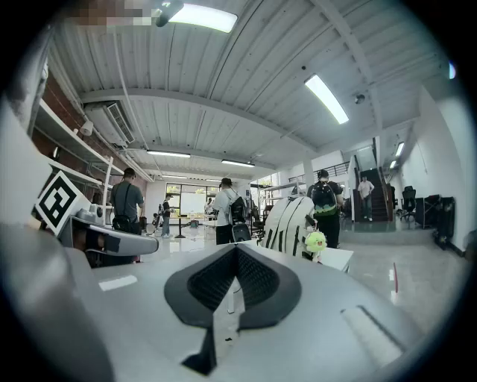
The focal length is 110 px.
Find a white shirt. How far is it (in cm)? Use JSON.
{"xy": [222, 201], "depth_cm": 181.9}
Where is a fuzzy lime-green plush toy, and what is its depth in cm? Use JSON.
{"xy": [315, 242], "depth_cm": 42.7}
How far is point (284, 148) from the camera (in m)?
3.18
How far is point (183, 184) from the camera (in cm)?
451.8
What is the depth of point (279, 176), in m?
5.27
